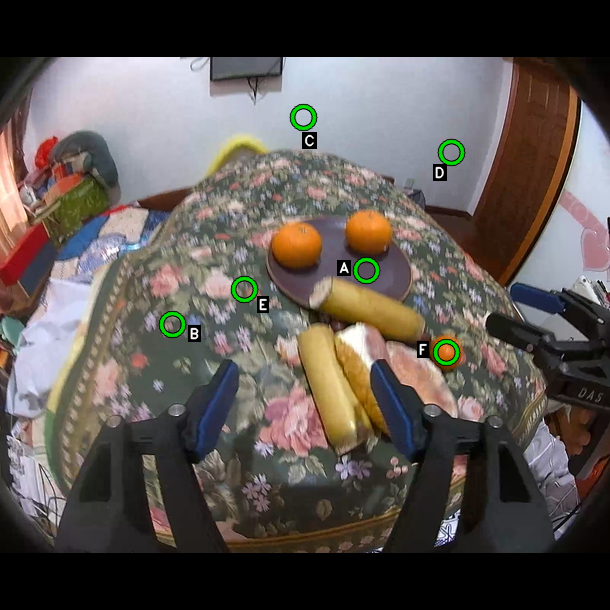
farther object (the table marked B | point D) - Point D.
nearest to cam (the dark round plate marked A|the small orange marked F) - The small orange.
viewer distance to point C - 43 inches.
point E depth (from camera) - 11 inches.
